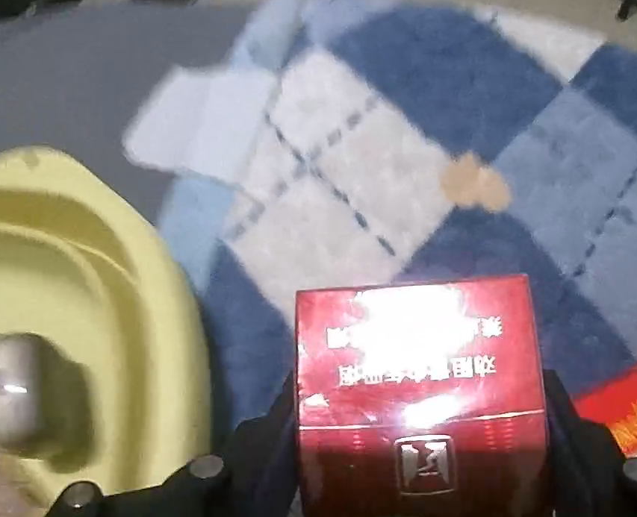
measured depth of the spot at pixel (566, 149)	8.0 in
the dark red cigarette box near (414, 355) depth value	4.0 in
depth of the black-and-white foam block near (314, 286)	Not in the image
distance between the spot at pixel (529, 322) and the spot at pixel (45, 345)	6.2 in
